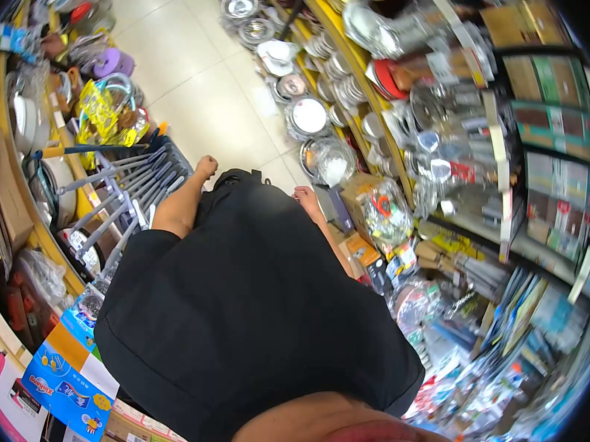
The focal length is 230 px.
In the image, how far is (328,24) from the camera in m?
0.659

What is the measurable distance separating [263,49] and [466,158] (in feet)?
3.891

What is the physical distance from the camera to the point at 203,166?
577mm

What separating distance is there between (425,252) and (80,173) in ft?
5.073

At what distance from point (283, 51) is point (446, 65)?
90.2 centimetres

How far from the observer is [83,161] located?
58.3 cm

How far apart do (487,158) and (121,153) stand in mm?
1652

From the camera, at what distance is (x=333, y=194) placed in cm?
127.1

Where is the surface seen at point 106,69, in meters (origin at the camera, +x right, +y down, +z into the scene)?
(-1.022, -0.857, 0.697)

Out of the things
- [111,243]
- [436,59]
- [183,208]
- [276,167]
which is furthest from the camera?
[276,167]

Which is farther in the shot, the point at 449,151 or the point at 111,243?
the point at 449,151

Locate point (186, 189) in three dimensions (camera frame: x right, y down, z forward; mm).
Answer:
(-236, -69, 452)

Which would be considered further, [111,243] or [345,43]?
[345,43]

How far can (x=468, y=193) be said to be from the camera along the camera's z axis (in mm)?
731

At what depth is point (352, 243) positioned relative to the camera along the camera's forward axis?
4.319 feet

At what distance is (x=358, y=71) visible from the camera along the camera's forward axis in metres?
0.759

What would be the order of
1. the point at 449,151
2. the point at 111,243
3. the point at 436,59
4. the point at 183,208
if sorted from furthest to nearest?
the point at 449,151
the point at 111,243
the point at 436,59
the point at 183,208

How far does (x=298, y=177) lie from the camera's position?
1438 mm

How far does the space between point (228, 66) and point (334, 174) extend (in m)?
0.973

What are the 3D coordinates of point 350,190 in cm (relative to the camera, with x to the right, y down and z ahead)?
(30.8, -16.6, 122.4)

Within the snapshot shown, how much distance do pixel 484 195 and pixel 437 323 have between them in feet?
2.486

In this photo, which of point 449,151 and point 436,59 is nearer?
point 436,59

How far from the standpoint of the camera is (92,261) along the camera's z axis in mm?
449
